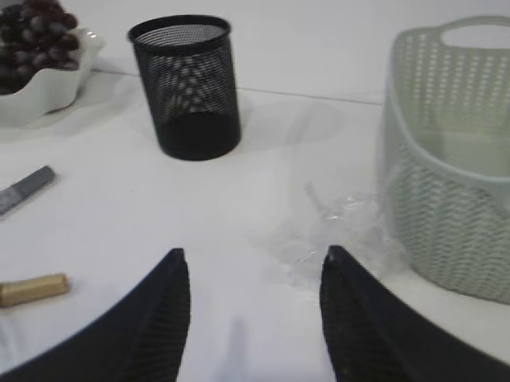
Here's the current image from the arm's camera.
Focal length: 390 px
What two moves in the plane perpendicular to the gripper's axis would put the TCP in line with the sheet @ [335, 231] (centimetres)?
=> right: 5.8 and down: 7.2
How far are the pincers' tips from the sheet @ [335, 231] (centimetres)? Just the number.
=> 15.6
